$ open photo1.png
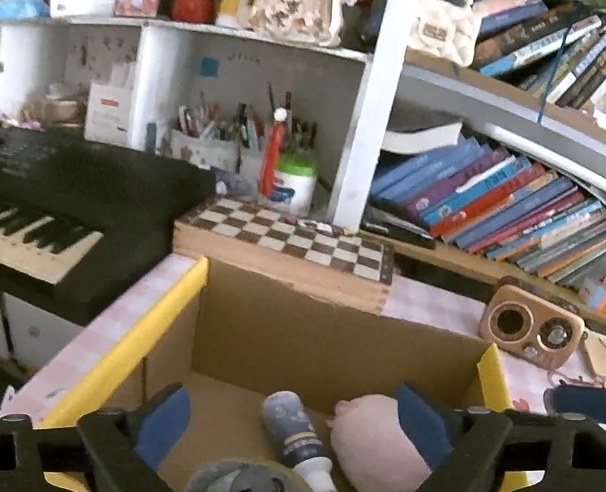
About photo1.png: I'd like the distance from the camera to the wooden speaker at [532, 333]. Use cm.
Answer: ~49.7 centimeters
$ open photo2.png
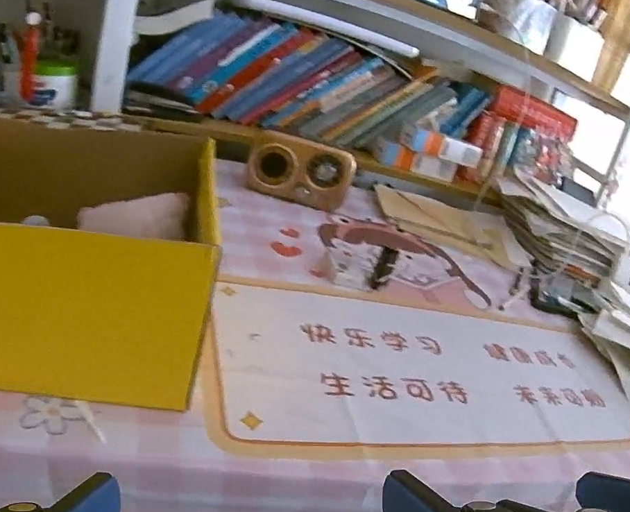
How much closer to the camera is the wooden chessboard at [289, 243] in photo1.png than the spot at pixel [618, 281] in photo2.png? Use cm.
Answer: 19.7 centimeters
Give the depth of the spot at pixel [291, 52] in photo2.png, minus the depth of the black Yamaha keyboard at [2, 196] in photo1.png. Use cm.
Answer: 27.6 centimeters
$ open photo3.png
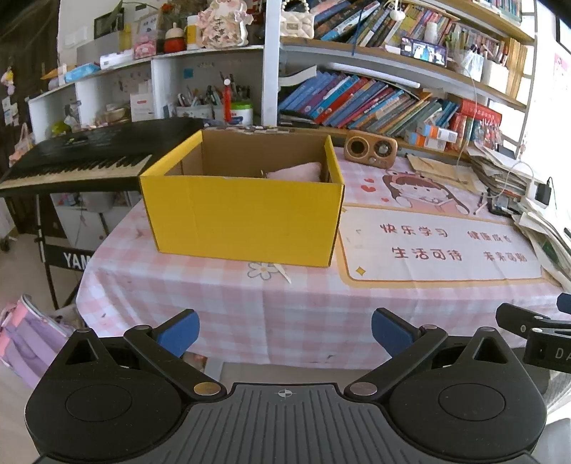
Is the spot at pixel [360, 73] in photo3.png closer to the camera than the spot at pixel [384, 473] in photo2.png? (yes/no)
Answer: no
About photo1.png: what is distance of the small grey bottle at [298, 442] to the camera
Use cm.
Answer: ~28.6 centimeters
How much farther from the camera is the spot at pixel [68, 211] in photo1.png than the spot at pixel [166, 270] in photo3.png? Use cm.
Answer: 22.5 centimeters
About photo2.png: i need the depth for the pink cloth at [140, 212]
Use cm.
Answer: ~38.6 centimeters
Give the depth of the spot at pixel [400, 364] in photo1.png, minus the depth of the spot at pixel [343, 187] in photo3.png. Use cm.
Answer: 5.2 centimeters
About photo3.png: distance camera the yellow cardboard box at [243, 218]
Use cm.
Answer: ~29.8 centimeters
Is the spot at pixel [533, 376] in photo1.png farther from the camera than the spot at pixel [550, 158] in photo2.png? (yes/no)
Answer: no
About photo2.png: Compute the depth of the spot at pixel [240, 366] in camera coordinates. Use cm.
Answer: ~36.1 centimeters
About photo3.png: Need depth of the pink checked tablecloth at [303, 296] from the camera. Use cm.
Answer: ~31.1 centimeters
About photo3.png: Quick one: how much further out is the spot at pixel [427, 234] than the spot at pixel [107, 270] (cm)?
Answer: ~10.2 centimeters
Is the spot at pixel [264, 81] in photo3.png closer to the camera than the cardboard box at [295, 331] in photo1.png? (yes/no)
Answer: no
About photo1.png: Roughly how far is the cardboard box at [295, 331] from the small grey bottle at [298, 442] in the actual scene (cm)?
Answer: ~8.5 centimeters
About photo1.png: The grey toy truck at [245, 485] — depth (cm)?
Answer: ~23.5 centimeters
